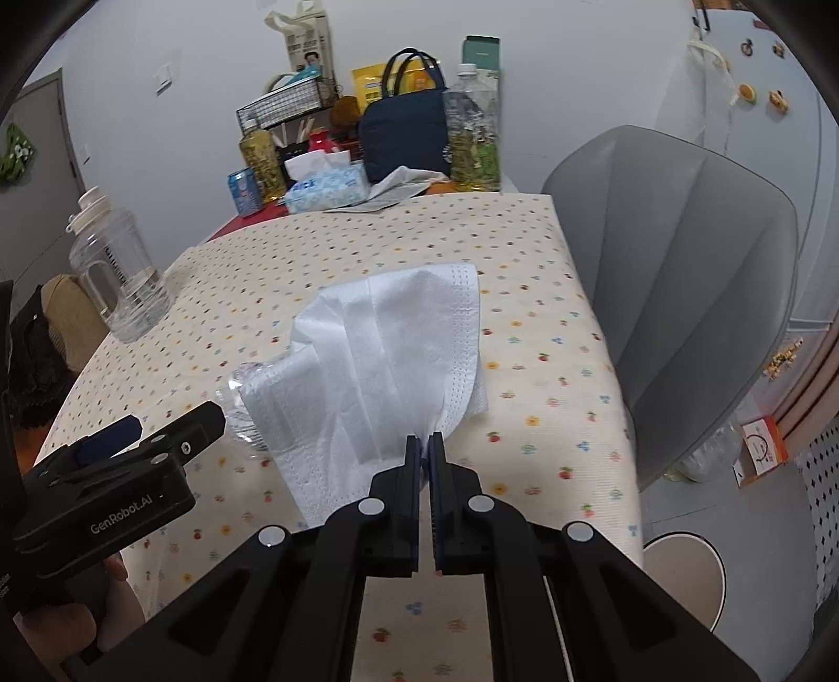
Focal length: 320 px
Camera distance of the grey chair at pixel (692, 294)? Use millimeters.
around 335 millimeters

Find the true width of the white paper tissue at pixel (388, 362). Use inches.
around 2.6 inches

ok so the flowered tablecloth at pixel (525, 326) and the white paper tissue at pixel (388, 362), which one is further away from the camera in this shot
the flowered tablecloth

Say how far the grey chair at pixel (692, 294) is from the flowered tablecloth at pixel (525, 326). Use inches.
around 13.3 inches

